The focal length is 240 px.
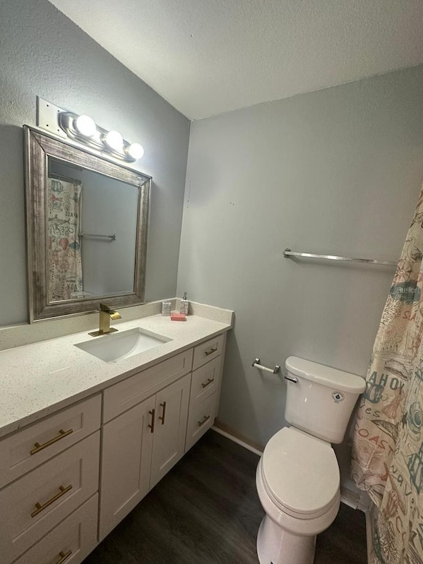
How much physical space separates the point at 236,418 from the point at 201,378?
0.56 meters

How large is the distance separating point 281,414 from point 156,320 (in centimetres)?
109

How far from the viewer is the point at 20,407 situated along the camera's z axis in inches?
27.3

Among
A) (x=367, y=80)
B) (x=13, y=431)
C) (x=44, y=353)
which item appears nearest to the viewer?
(x=13, y=431)

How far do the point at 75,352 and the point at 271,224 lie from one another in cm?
135

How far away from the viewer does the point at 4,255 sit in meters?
1.01

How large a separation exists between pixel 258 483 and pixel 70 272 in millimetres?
1399

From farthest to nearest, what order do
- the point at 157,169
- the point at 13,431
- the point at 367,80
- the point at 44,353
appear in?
the point at 157,169
the point at 367,80
the point at 44,353
the point at 13,431

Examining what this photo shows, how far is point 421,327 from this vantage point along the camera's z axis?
38.5 inches

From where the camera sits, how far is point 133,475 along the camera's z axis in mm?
1095

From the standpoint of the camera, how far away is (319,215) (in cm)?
143

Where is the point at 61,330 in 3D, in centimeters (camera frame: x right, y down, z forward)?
(-80, 26, 122)

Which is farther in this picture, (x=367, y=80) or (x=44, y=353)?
(x=367, y=80)

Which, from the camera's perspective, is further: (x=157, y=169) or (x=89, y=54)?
(x=157, y=169)

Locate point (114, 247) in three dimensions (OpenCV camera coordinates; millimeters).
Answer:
(-619, -214, 1493)

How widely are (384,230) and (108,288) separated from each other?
1.60 m

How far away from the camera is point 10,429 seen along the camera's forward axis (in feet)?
2.08

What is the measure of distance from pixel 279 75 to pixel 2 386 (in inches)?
75.6

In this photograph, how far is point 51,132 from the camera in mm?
1090

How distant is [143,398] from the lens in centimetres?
108

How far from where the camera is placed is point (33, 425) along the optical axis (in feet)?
2.30

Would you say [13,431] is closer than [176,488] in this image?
Yes

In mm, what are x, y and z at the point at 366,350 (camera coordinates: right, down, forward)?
(863, 386, 1316)
